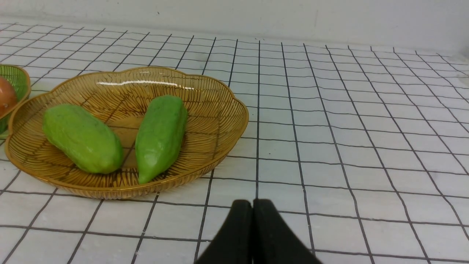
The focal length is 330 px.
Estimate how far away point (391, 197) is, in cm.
34.8
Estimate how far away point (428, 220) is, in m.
0.326
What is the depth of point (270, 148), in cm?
40.7
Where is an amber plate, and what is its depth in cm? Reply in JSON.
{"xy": [220, 109], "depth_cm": 44.1}
